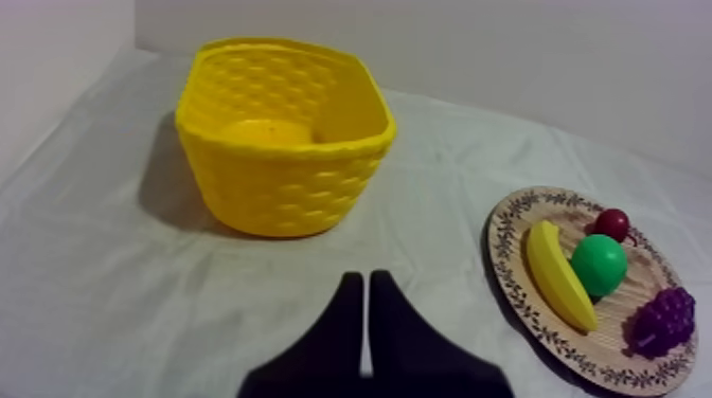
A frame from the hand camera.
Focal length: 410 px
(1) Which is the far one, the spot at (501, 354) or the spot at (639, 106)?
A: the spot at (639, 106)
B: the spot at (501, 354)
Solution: A: the spot at (639, 106)
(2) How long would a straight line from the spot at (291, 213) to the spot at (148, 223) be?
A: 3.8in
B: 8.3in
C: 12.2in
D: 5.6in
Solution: D: 5.6in
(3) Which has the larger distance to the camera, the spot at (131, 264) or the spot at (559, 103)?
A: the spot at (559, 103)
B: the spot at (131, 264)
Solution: A: the spot at (559, 103)
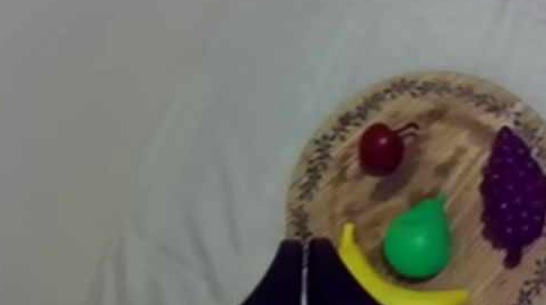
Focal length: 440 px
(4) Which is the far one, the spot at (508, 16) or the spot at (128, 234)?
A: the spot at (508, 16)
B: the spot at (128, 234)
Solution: B: the spot at (128, 234)
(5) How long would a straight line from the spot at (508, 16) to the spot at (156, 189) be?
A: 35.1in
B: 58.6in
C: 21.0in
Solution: C: 21.0in
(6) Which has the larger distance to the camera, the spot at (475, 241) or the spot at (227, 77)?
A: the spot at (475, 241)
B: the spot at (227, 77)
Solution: B: the spot at (227, 77)
